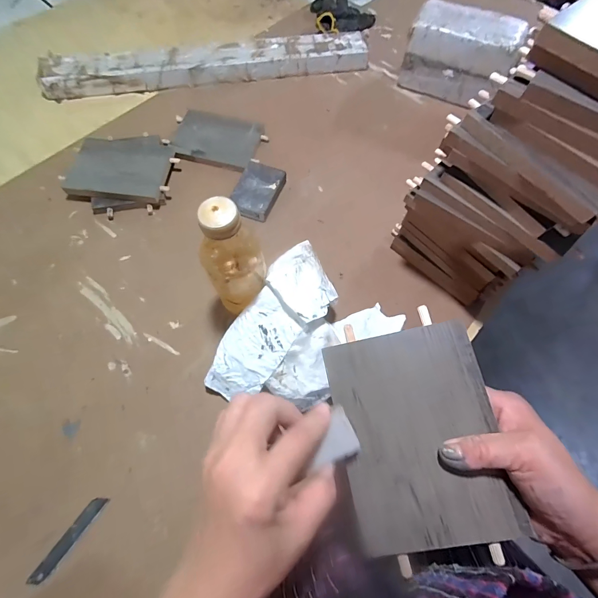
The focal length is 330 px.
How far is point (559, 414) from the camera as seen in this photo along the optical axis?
4.938 ft

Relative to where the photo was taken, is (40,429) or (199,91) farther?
(199,91)

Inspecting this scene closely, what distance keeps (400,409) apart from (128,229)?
508 mm

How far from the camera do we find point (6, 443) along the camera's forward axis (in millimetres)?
411

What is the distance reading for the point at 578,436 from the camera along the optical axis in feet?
4.818

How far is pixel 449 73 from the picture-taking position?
2.226 ft

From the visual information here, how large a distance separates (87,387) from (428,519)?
0.433m

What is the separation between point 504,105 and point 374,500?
364mm

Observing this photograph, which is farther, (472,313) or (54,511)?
(472,313)

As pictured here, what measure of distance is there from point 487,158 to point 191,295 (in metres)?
0.420

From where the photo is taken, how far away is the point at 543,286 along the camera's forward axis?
1592mm

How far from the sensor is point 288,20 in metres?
0.809

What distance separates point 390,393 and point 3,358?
51.4cm

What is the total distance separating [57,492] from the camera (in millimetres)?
393

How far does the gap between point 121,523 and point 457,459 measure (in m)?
0.387

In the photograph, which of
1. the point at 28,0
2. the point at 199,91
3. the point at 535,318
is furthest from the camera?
the point at 535,318

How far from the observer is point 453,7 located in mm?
650

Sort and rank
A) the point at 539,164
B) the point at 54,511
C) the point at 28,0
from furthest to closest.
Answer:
the point at 28,0, the point at 54,511, the point at 539,164

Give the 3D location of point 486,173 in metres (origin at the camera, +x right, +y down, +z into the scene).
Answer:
(0.200, -0.134, 0.355)

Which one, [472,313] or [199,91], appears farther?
[199,91]

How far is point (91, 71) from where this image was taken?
2.153 feet

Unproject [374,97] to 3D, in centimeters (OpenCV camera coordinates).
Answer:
(16.2, -43.4, 71.6)

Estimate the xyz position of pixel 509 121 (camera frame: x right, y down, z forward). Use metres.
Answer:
(0.201, -0.170, 0.317)
